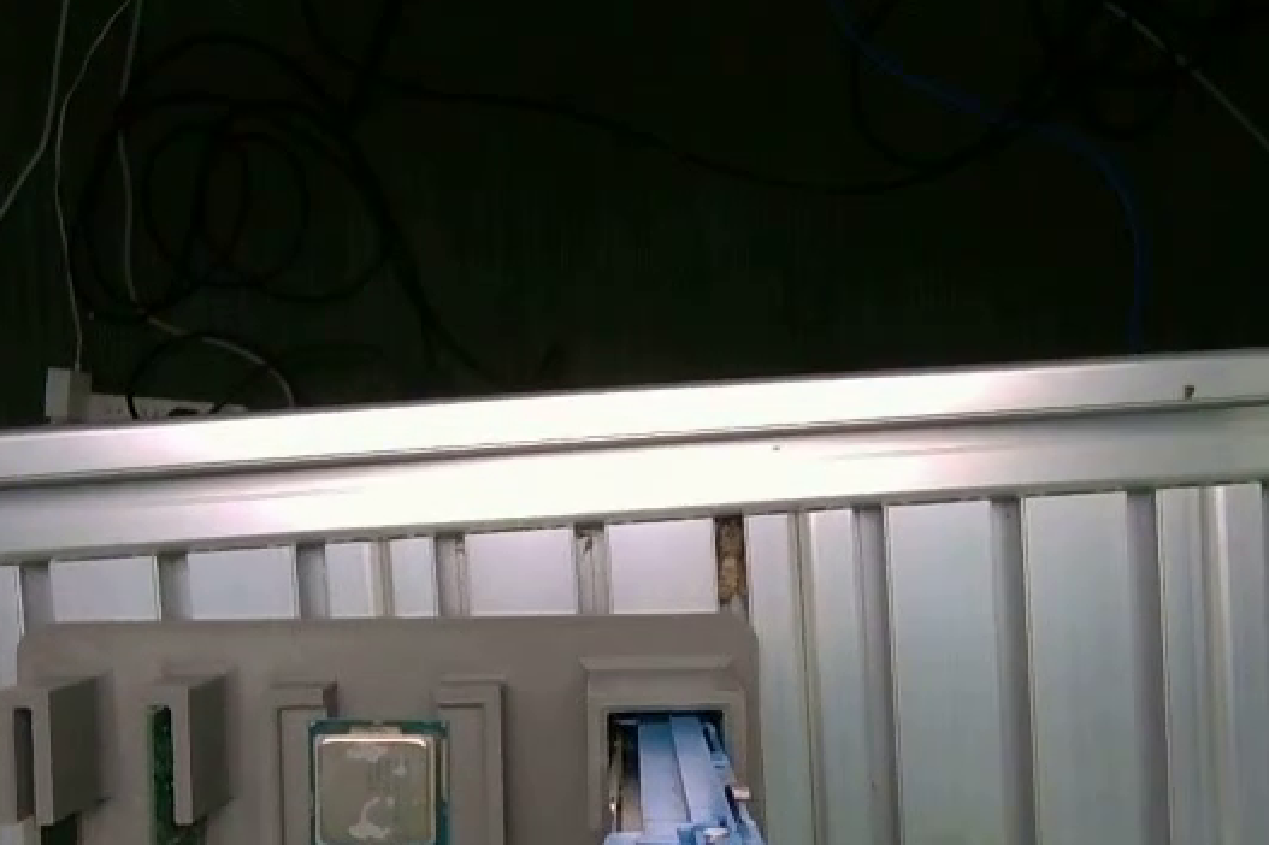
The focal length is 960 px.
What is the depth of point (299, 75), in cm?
108.7
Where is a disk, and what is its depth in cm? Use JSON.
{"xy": [680, 776], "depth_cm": 18.6}
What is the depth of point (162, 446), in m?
0.268
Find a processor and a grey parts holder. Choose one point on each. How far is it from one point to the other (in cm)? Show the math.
Processor: at (374, 790), depth ≈ 25.3 cm
Grey parts holder: at (516, 658), depth ≈ 26.5 cm
Offset in the image plane ≈ 5.0 cm
Depth offset = 26.5 - 25.3 = 1.2 cm
Straight-line distance = sqrt(offset in the image plane^2 + depth offset^2) = sqrt(5.0^2 + 1.2^2) = 5.1 cm
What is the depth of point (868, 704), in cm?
27.5
